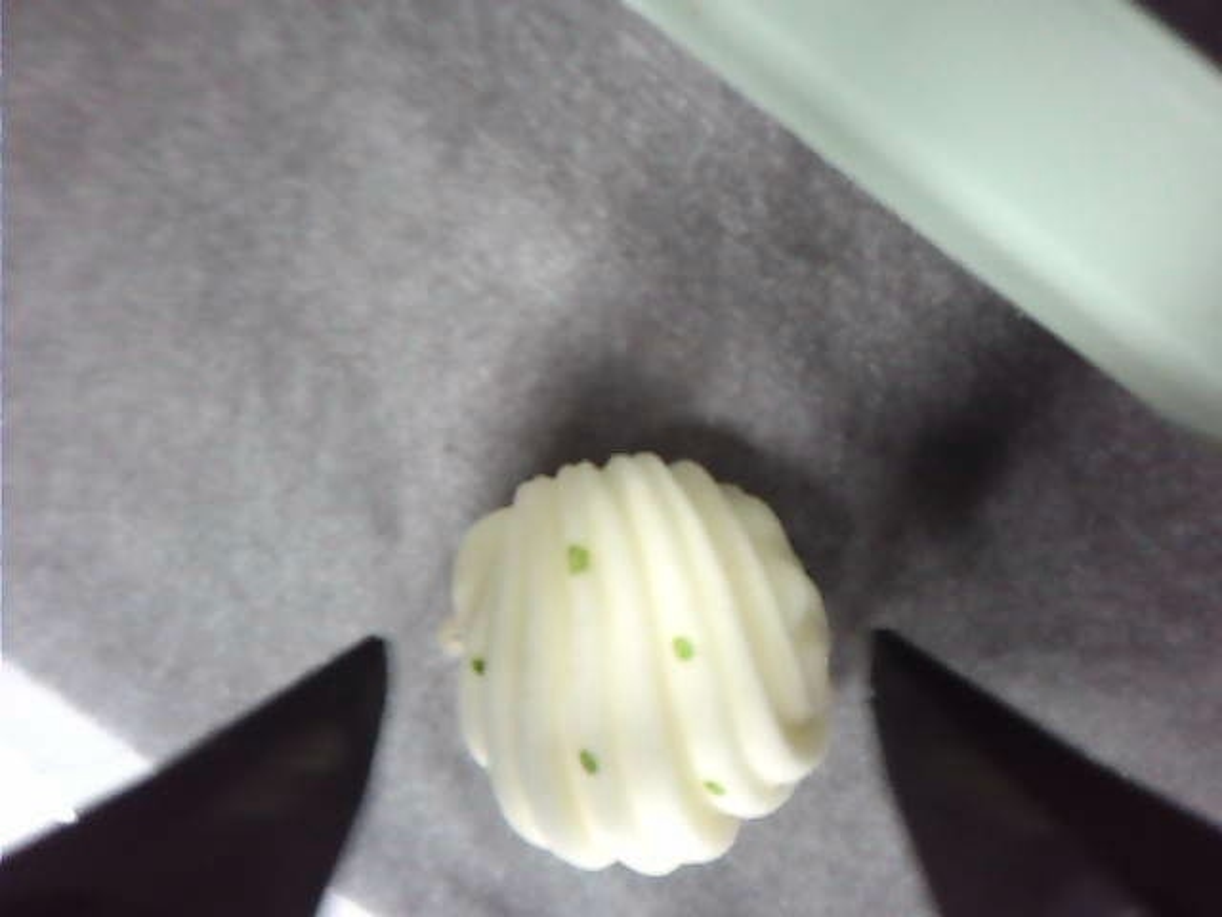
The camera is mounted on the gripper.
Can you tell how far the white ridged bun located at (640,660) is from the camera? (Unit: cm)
about 10.2 cm
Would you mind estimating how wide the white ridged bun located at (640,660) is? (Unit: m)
about 0.051 m
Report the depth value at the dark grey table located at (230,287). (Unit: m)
about 0.130 m
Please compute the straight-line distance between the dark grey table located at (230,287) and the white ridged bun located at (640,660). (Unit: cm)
about 8.4 cm
